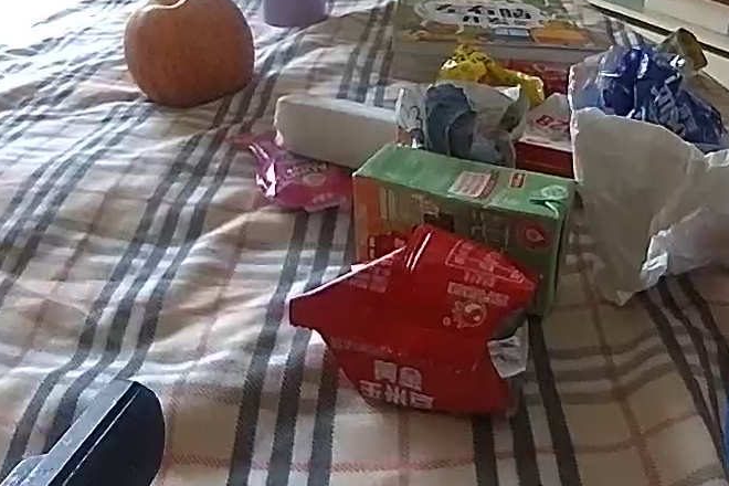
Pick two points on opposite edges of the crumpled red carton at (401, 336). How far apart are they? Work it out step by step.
Physical span ≈ 6.2 cm
Edge pixels: (387, 403), (426, 225)
Apparent span = sqrt((426 - 387)^2 + (403 - 225)^2) = 182 px
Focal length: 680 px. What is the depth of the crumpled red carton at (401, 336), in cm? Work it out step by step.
Distance = focal length * physical span / apparent span = 680 * 6.2 / 182 = 23.2 cm
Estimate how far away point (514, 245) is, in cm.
25.8
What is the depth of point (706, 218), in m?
0.244
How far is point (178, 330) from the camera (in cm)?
25.4
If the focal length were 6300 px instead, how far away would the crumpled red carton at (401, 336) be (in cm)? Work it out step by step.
Distance = focal length * physical span / apparent span = 6300 * 6.2 / 182 = 214.6 cm
